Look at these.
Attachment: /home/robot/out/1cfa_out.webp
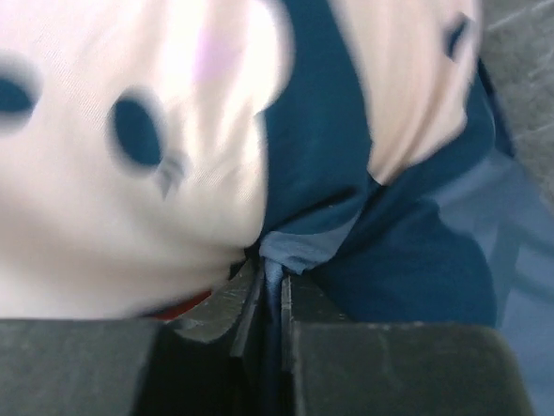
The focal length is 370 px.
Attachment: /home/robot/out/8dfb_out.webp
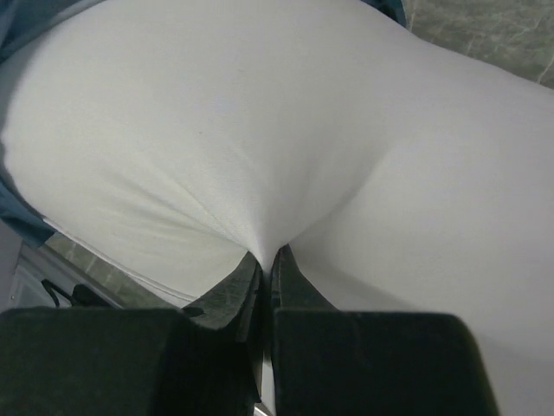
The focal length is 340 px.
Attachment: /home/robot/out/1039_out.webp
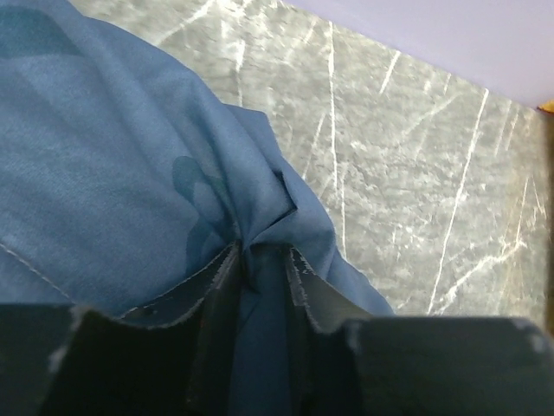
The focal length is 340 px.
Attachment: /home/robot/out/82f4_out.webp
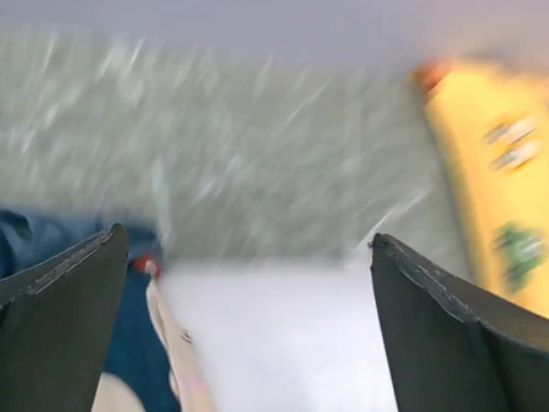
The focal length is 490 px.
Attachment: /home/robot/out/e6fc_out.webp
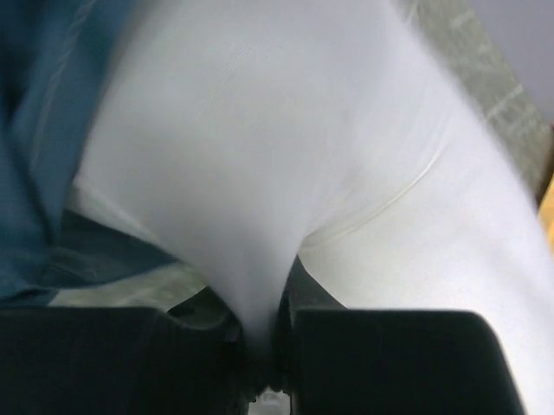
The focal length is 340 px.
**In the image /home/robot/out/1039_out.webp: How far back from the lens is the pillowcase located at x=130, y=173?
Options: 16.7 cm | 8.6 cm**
16.7 cm

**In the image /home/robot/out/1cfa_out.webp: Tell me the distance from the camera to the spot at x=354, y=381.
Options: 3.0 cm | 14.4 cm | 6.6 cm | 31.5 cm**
3.0 cm

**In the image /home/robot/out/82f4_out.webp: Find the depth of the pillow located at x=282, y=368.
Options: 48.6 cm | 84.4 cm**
48.6 cm

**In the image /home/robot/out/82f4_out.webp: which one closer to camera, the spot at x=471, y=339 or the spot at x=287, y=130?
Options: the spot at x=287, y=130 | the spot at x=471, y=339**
the spot at x=471, y=339

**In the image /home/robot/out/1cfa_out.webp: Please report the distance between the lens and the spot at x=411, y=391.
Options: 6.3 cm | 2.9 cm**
2.9 cm

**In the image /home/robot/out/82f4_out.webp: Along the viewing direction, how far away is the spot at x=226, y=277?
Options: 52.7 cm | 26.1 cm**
52.7 cm

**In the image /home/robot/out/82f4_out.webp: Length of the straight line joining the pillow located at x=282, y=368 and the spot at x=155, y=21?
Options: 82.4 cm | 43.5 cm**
43.5 cm

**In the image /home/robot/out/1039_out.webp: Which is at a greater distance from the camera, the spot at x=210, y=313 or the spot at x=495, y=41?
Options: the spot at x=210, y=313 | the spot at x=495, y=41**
the spot at x=495, y=41

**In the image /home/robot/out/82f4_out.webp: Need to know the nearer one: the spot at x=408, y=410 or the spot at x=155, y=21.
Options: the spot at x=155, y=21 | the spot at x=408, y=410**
the spot at x=408, y=410

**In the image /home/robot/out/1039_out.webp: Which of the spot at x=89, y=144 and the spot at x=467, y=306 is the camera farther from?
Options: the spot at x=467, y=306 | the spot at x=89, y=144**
the spot at x=467, y=306

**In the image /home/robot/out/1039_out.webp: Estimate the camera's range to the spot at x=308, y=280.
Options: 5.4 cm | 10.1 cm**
10.1 cm

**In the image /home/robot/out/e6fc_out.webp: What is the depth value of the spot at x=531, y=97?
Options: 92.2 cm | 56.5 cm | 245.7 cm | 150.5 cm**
56.5 cm

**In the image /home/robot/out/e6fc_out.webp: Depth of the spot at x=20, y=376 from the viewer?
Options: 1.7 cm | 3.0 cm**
3.0 cm

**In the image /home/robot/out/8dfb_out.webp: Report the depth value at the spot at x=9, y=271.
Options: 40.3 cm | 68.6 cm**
68.6 cm

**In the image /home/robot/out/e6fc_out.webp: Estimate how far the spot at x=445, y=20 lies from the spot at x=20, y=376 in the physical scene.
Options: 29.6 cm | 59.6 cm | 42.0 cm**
59.6 cm

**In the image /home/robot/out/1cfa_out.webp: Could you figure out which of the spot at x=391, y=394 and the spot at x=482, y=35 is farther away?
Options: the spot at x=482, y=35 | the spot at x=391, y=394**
the spot at x=482, y=35

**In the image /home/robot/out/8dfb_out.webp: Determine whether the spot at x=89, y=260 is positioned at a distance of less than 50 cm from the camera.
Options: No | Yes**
No

